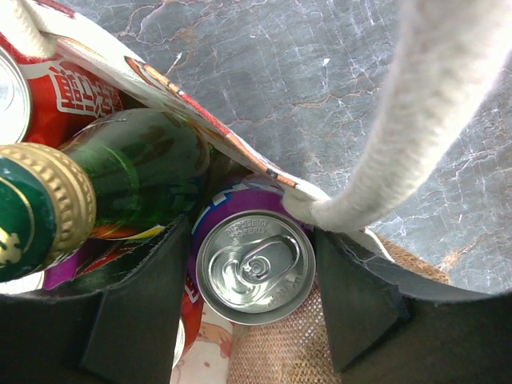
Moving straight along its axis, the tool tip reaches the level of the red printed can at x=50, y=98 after 2.9 centimeters.
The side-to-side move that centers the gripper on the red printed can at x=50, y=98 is 8.2 centimeters left.
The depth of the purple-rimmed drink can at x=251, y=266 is 13.4 centimeters.
